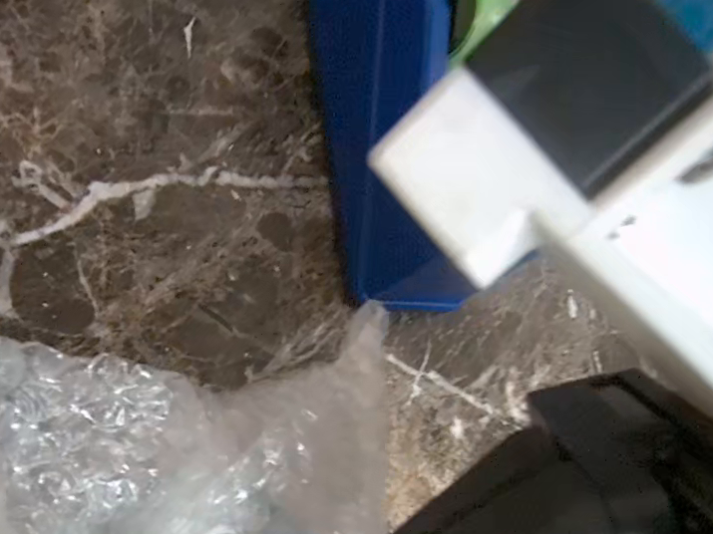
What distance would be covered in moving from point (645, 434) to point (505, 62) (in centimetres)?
7.6

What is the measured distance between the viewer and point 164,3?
28.2 cm

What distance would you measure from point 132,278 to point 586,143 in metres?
0.165

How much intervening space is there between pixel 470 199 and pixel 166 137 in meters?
0.175

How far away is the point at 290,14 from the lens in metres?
0.326

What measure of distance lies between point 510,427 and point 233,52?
20.5cm

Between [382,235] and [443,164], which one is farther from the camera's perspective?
[382,235]

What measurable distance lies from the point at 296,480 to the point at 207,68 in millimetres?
181

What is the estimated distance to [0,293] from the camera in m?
0.202

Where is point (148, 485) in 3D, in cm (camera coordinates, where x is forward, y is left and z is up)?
(14.6, 4.9, -4.8)

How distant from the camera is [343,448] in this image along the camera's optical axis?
0.178m

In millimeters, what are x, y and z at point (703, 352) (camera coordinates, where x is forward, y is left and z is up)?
(117, -52, -13)

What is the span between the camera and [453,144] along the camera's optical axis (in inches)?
4.66

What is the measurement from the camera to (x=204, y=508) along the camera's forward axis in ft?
0.495

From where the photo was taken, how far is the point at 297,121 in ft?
1.011

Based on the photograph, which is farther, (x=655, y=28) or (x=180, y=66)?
(x=180, y=66)

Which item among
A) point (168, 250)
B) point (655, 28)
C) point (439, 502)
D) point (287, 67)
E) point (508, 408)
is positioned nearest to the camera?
point (655, 28)

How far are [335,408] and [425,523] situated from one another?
0.135ft

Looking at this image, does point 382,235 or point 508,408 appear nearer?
point 382,235

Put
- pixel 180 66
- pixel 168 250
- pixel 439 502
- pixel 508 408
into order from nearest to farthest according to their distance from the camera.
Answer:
pixel 439 502 < pixel 168 250 < pixel 180 66 < pixel 508 408

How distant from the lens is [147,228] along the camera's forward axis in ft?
0.800

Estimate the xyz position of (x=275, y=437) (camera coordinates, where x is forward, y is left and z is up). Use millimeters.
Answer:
(167, 21, -41)

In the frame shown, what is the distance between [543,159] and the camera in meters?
0.118
